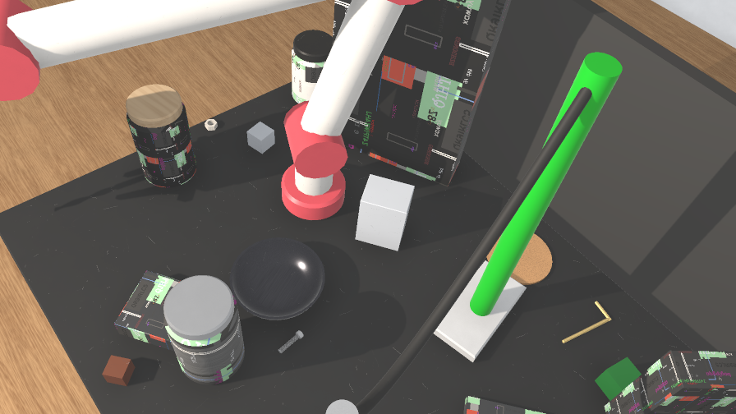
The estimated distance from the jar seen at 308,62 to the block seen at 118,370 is 49.3 cm.
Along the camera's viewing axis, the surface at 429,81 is 76.6 cm out.
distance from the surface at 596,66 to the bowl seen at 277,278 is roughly 47.0 cm
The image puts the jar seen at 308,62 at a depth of 89.3 cm.
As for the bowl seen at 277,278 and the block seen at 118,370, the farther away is the bowl.
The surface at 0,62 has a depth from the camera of 54.5 cm.
